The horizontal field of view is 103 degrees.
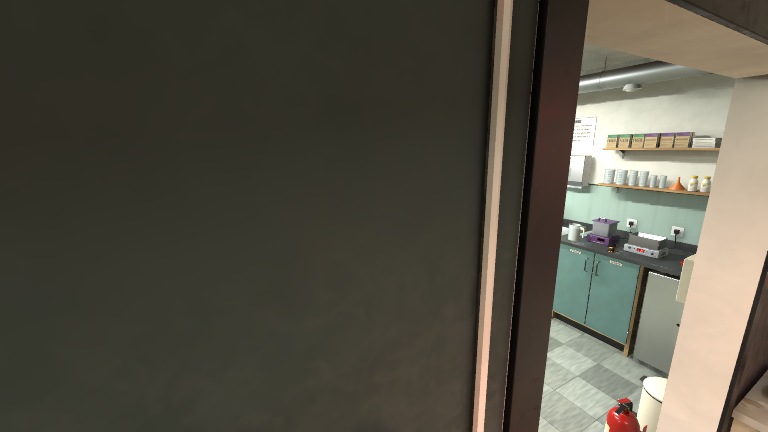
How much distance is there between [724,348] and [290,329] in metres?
1.600

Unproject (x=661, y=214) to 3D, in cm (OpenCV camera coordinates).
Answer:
(258.2, -1.4, 283.8)

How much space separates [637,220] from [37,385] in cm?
390.5

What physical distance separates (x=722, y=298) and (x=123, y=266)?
165.8cm

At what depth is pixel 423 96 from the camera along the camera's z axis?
0.273 meters

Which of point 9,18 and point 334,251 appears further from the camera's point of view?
point 334,251

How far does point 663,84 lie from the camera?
8.901 ft

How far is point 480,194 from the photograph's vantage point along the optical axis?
1.083 feet

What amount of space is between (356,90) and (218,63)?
0.097 metres

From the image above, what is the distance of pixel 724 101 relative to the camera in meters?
2.404

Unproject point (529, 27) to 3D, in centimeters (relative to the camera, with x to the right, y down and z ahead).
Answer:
(15.1, -19.6, 31.7)

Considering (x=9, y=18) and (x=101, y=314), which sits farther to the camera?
(x=101, y=314)

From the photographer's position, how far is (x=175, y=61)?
187 millimetres

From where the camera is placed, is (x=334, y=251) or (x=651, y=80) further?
(x=651, y=80)

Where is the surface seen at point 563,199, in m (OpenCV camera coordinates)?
(0.226, -0.021, 0.384)

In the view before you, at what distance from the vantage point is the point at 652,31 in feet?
1.803

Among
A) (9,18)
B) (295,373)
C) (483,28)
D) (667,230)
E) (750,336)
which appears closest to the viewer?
(9,18)

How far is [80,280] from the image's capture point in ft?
0.608

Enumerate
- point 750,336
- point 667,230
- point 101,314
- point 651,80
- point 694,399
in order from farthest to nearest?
1. point 667,230
2. point 651,80
3. point 694,399
4. point 750,336
5. point 101,314

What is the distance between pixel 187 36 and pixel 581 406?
9.673 ft

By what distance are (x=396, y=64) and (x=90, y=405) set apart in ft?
1.074

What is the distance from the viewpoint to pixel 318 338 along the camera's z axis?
0.270m

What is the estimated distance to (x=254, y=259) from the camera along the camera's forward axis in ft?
0.759
